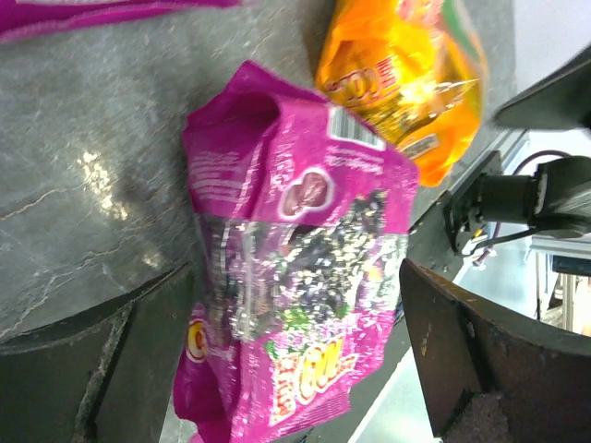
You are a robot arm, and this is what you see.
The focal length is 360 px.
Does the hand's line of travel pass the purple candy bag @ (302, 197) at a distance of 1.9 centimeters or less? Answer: yes
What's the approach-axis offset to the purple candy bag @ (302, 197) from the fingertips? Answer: 33 millimeters
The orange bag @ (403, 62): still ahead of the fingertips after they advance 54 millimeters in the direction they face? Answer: yes
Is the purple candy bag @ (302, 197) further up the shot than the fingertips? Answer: yes
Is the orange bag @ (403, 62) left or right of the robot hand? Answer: right
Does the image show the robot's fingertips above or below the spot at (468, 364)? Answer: above
